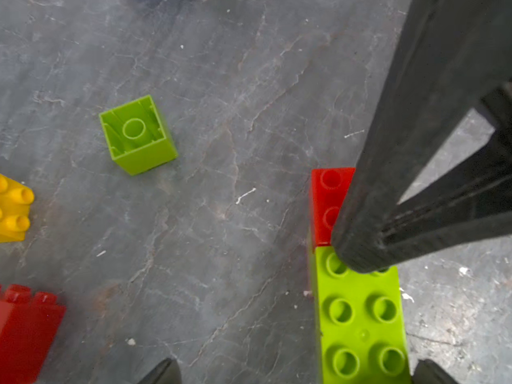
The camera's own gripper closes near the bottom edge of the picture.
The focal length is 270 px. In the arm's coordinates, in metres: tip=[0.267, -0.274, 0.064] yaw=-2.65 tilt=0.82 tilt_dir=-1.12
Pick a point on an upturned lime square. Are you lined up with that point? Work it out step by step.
Upturned lime square: at (138, 132)
Going straight down, the gripper lands at: (293, 365)
Offset right in the image ~ -0.094 m
Offset up in the image ~ 0.125 m
Image right, in the arm's axes = (cos(yaw), sin(yaw)) = (cos(-2.65), sin(-2.65)) = (-0.882, -0.472)
Image up, in the arm's axes = (-sin(yaw), cos(yaw)) = (0.472, -0.882)
Move = offset right * image right + offset up * image up = -0.094 * (-0.882, -0.472) + 0.125 * (0.472, -0.882) = (0.142, -0.066) m
Target = tip + move = (0.267, -0.274) + (0.142, -0.066) = (0.409, -0.340) m
Distance to move = sqrt(0.142**2 + (-0.066)**2) = 0.157 m
Lined up (within 0.02 m)? 0.157 >= 0.02, so no
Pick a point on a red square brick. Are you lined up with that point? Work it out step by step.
Red square brick: at (324, 204)
Going straight down, the gripper lands at: (293, 365)
Offset right in the image ~ 0.012 m
Offset up in the image ~ 0.063 m
Image right, in the arm's axes = (cos(yaw), sin(yaw)) = (cos(-2.65), sin(-2.65)) = (-0.882, -0.472)
Image up, in the arm's axes = (-sin(yaw), cos(yaw)) = (0.472, -0.882)
Move = offset right * image right + offset up * image up = 0.012 * (-0.882, -0.472) + 0.063 * (0.472, -0.882) = (0.019, -0.061) m
Target = tip + move = (0.267, -0.274) + (0.019, -0.061) = (0.286, -0.335) m
Distance to move = sqrt(0.019**2 + (-0.061)**2) = 0.064 m
Lined up (within 0.02 m)? 0.064 >= 0.02, so no
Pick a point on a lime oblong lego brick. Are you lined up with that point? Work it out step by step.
Lime oblong lego brick: at (364, 346)
Going straight down, the gripper lands at: (293, 365)
Offset right in the image ~ 0.024 m
Offset up in the image ~ 0.012 m
Image right, in the arm's axes = (cos(yaw), sin(yaw)) = (cos(-2.65), sin(-2.65)) = (-0.882, -0.472)
Image up, in the arm's axes = (-sin(yaw), cos(yaw)) = (0.472, -0.882)
Move = offset right * image right + offset up * image up = 0.024 * (-0.882, -0.472) + 0.012 * (0.472, -0.882) = (-0.016, -0.022) m
Target = tip + move = (0.267, -0.274) + (-0.016, -0.022) = (0.251, -0.296) m
Distance to move = sqrt((-0.016)**2 + (-0.022)**2) = 0.027 m
Lined up (within 0.02 m)? 0.027 >= 0.02, so no
